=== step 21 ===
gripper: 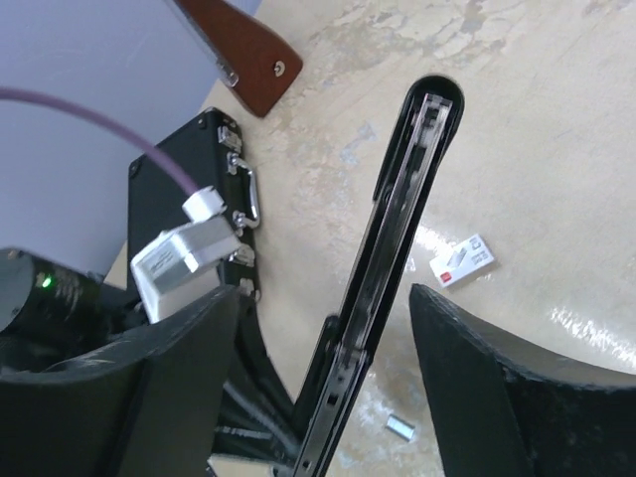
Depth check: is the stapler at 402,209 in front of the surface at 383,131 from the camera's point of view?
Yes.

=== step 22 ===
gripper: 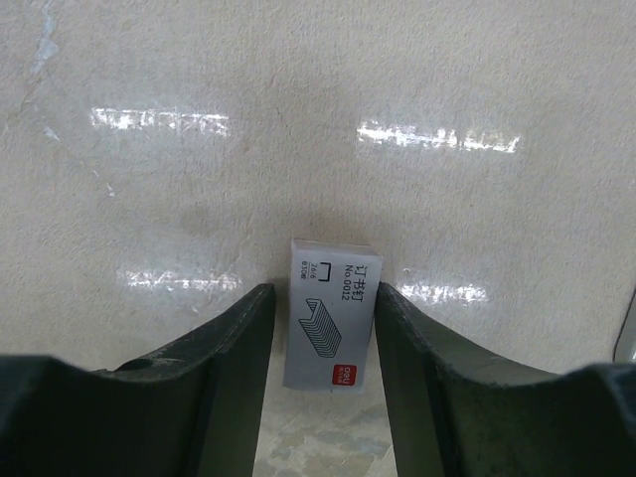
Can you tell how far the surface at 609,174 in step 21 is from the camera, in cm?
33.3 centimeters.

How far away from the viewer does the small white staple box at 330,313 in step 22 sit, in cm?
13.6 centimeters.

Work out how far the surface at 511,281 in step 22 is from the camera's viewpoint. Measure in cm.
15.3 centimeters.

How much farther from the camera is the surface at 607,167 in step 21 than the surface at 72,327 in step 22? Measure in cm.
18.2 centimeters.

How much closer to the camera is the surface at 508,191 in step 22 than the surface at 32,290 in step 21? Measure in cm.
6.6 centimeters.

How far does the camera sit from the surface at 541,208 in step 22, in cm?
14.6 centimeters.

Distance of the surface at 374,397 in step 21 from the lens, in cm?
39.5 centimeters.

